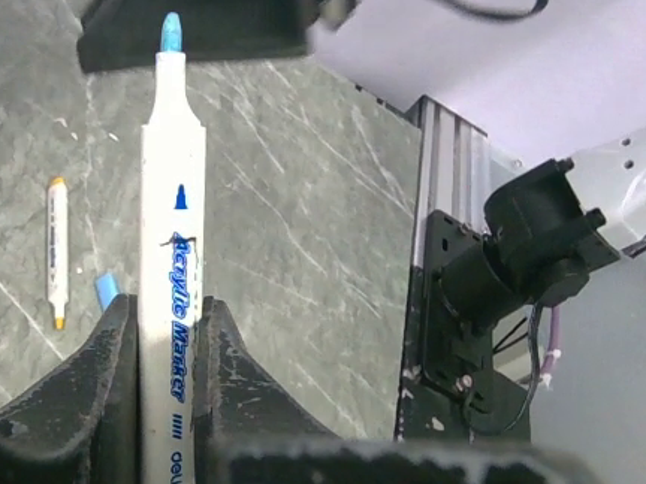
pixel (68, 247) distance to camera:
40.4 cm
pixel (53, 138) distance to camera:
44.7 cm
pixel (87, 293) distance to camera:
39.5 cm
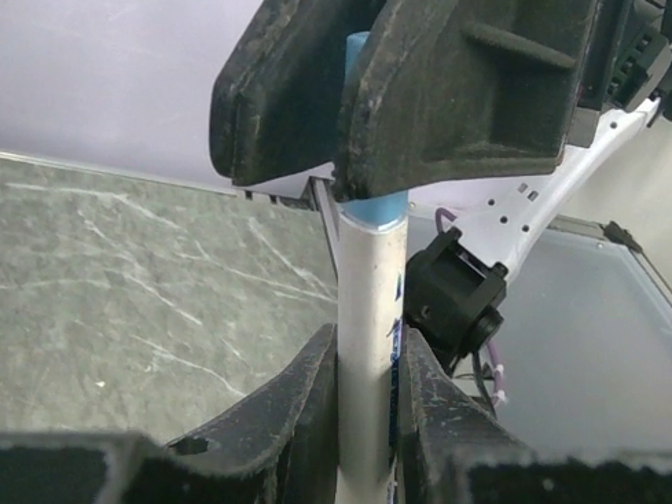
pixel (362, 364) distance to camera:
11.5 cm
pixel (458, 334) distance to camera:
44.9 cm
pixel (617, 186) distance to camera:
108.0 cm
